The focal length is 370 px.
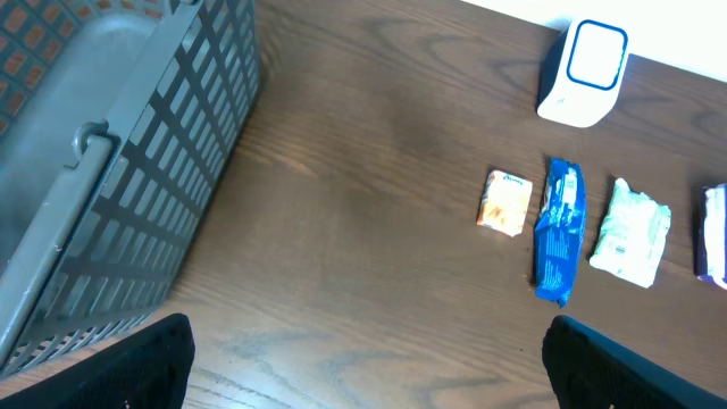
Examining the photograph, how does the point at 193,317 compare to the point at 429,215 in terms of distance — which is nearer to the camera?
the point at 193,317

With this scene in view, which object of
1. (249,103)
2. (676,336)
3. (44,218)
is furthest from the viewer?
(676,336)

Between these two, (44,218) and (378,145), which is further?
(378,145)

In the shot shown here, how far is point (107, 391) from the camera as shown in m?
0.068

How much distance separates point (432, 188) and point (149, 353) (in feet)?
1.439

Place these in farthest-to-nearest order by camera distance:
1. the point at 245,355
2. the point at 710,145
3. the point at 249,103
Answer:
1. the point at 710,145
2. the point at 249,103
3. the point at 245,355

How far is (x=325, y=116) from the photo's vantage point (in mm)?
505

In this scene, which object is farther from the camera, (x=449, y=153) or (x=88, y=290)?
(x=449, y=153)

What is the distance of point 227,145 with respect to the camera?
0.418 meters

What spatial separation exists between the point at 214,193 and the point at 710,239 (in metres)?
0.659

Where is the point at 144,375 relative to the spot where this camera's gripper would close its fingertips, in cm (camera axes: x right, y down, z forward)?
(-4.7, 0.3, -1.6)

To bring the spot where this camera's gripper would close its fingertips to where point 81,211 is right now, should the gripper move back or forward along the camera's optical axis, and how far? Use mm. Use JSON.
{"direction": "forward", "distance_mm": 75}

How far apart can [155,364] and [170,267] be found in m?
0.333

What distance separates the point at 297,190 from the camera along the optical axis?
47.4cm

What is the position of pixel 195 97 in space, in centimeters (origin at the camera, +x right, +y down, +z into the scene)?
(-13.2, -8.4, 28.6)

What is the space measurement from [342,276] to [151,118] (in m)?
0.281

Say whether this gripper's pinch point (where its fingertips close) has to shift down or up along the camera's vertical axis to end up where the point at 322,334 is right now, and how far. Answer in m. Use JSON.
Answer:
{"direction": "down", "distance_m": 0.118}

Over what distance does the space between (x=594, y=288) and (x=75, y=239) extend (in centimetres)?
54.7

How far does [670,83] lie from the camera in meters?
0.585

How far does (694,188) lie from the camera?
1.766 ft

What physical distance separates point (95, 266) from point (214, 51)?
17.8 cm

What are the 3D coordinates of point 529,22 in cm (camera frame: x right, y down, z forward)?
(26.3, -29.3, 58.6)

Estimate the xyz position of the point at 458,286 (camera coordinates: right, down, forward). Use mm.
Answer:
(116, 103, 463)

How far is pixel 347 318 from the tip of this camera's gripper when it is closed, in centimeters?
35.9

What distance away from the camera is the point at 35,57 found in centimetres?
43.2

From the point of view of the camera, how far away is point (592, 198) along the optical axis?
0.516 metres

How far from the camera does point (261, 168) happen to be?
1.562 feet
